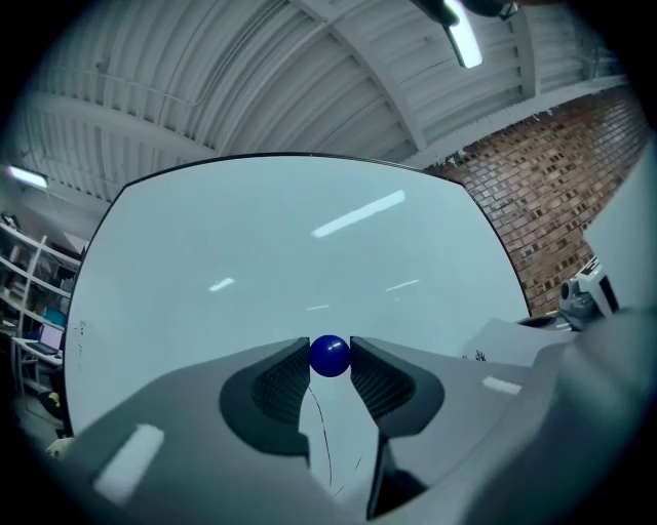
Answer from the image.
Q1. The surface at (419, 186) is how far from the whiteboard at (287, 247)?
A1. Approximately 37.6 centimeters.

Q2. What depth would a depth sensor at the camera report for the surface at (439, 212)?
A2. Approximately 31.6 centimeters.

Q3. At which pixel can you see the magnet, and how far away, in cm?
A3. (331, 357), 10.0 centimeters

